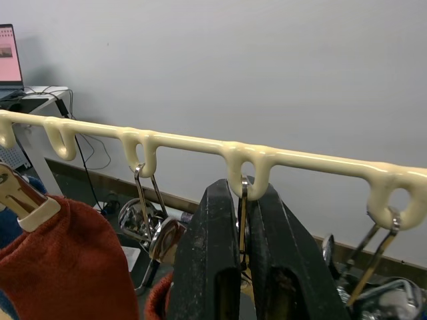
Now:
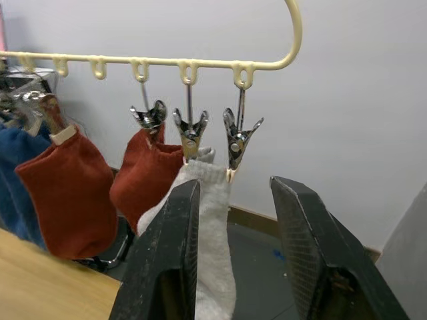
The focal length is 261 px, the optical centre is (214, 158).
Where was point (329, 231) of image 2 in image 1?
on the gripper
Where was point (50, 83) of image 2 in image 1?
[66, 101]
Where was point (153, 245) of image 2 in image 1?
on the gripper
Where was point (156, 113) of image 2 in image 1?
moved
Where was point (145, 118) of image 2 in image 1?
moved
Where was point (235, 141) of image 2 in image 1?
moved
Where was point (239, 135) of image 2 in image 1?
moved
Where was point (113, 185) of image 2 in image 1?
moved
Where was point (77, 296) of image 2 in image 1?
out of view
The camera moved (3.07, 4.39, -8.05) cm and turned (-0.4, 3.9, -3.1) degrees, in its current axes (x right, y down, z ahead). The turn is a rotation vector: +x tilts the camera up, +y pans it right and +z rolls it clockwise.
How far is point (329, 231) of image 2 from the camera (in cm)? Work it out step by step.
In image 1: it moves with the camera, so can't triangulate
Depth by eye ≈ 6.8 cm
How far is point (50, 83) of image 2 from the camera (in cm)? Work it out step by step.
In image 1: (66, 101)
Lens distortion: small
With the camera's turn undone = (66, 101) rotated by (0.4, -3.9, 3.1) degrees = (45, 88)
Shift in x = 45 - 50 = -5 px, too small to triangulate
Depth by eye ≈ 105.8 cm
